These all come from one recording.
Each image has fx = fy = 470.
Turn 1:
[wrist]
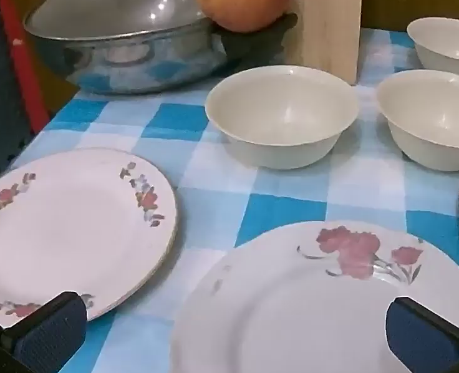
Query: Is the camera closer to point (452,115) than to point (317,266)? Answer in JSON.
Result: {"value": false}
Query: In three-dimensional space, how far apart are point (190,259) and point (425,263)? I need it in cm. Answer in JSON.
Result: {"value_cm": 14.7}
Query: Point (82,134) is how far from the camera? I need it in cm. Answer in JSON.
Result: {"value_cm": 42.0}
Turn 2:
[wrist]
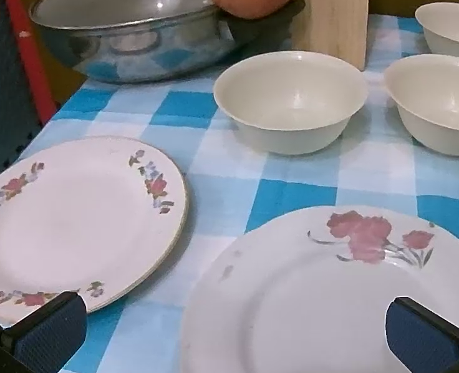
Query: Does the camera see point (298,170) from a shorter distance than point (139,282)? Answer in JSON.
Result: {"value": false}
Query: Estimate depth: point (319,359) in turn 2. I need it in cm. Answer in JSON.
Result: {"value_cm": 22.2}
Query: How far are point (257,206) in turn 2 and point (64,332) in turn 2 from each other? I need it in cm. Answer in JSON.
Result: {"value_cm": 20.4}
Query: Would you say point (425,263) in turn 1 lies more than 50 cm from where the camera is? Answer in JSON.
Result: {"value": false}
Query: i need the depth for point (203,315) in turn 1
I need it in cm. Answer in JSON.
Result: {"value_cm": 24.5}
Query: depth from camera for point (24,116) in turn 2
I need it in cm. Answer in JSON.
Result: {"value_cm": 91.2}
